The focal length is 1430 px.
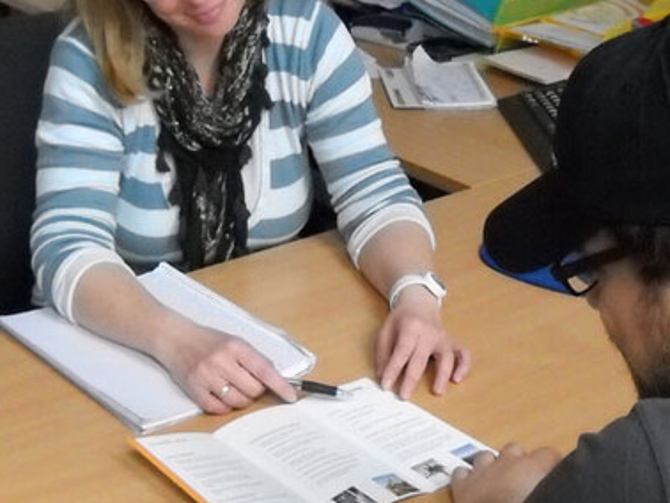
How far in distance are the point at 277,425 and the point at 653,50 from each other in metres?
0.63

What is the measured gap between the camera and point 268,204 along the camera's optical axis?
199 cm

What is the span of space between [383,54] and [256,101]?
849 millimetres

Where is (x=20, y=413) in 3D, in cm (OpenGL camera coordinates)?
(-33, -17, -151)

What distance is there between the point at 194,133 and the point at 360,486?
665 mm

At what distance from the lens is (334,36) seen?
1.95m

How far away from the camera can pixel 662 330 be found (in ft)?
3.40

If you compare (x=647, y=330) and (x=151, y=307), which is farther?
(x=151, y=307)

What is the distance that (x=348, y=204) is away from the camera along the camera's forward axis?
1.91 m

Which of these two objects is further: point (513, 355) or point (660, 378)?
point (513, 355)

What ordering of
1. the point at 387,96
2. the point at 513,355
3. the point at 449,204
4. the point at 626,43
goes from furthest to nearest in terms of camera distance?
the point at 387,96, the point at 449,204, the point at 513,355, the point at 626,43

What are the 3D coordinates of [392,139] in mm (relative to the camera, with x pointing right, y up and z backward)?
(93, 182, -2301)

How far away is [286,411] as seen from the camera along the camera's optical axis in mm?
1505

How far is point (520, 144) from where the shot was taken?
2264 millimetres

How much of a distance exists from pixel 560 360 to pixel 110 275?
0.54 m

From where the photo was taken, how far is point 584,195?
3.40ft

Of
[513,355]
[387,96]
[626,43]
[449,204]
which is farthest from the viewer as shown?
[387,96]

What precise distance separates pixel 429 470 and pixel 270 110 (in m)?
0.70

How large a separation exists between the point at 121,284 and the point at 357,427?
369mm

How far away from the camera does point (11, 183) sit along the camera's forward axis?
205 cm

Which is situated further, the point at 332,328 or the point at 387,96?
the point at 387,96

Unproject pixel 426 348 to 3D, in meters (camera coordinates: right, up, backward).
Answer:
(0.10, -0.11, -1.58)

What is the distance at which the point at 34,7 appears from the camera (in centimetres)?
298
